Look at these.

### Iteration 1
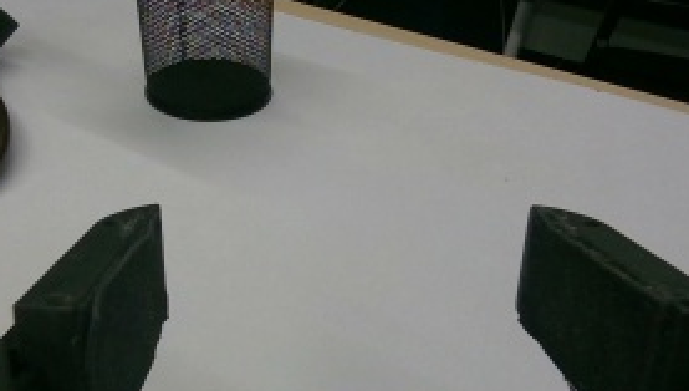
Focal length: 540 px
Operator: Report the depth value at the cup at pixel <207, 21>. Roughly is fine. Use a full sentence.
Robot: The camera depth at the cup at pixel <207, 21> is 11 inches.

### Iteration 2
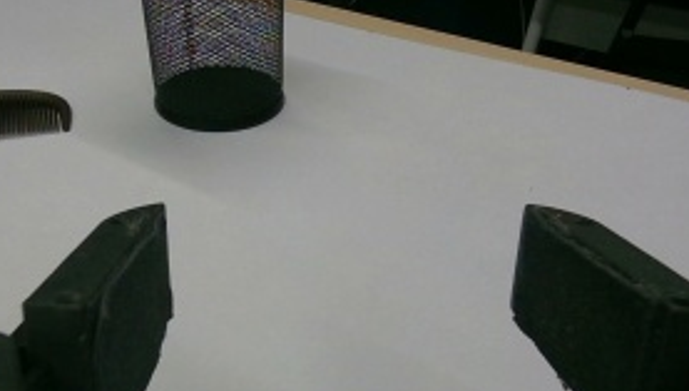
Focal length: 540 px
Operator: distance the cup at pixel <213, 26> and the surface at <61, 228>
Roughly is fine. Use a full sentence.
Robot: A string stretched from the cup at pixel <213, 26> to the surface at <61, 228> would measure 5 inches.
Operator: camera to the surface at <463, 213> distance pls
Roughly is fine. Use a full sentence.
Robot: The z-distance from the camera to the surface at <463, 213> is 11 inches.
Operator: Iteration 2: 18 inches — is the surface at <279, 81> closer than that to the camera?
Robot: Yes.
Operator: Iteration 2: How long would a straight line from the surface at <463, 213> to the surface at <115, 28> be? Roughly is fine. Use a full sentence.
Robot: Measured point to point, the surface at <463, 213> and the surface at <115, 28> are 13 inches apart.
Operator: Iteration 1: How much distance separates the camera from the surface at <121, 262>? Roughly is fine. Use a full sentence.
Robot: From where the picture was taken, the surface at <121, 262> is about 3 inches away.
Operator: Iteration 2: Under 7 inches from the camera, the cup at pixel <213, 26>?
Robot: No.
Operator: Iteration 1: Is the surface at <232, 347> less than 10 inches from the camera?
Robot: Yes.
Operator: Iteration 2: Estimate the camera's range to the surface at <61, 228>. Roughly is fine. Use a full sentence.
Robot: From where the picture was taken, the surface at <61, 228> is about 9 inches away.
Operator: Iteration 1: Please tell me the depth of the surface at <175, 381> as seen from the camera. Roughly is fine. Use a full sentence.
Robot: The camera sees the surface at <175, 381> at a depth of 7 inches.
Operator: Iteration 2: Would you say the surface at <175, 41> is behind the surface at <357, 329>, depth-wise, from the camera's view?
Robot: Yes.
